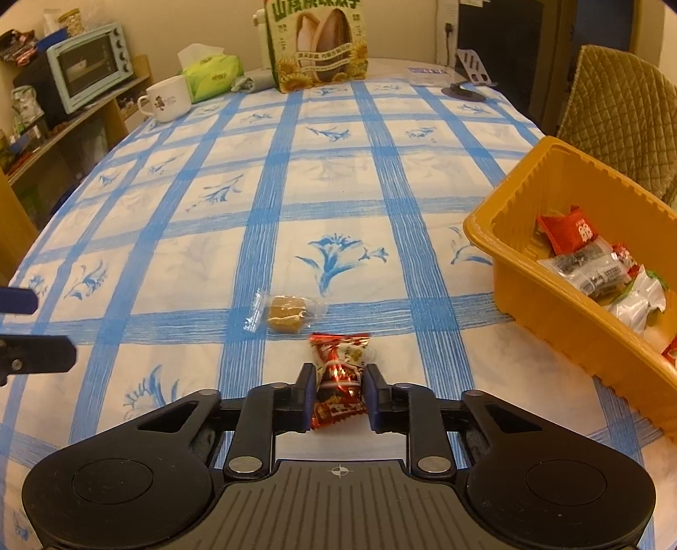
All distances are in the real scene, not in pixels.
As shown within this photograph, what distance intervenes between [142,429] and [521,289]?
182 millimetres

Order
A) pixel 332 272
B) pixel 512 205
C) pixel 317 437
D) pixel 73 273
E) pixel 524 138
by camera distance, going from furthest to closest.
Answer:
pixel 524 138 → pixel 73 273 → pixel 332 272 → pixel 512 205 → pixel 317 437

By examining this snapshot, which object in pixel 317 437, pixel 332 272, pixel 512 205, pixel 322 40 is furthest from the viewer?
pixel 322 40

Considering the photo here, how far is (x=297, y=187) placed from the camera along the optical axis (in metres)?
0.307

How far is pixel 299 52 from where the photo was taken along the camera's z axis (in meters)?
0.495

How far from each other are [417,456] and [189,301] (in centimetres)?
20.5

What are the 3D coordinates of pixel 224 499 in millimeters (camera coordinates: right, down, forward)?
(-20, 39, 44)

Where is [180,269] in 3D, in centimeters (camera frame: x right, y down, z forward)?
(-13.0, -0.6, 24.3)

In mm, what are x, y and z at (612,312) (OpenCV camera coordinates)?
(190, 22, 163)

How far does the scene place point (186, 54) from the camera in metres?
0.543

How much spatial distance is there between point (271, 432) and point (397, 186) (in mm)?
271

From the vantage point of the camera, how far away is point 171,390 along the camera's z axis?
0.564 feet

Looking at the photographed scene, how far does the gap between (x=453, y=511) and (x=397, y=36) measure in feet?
4.538

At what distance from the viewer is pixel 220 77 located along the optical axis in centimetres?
59.5

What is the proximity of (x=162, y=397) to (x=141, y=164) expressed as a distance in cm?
39.3

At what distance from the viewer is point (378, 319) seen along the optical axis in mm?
199

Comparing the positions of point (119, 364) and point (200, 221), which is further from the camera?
point (200, 221)

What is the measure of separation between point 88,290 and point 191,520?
29.3 cm

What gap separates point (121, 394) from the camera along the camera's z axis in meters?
0.169

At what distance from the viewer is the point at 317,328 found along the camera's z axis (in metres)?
0.197

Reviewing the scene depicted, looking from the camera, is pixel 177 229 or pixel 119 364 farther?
pixel 177 229

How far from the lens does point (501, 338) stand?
0.182 metres
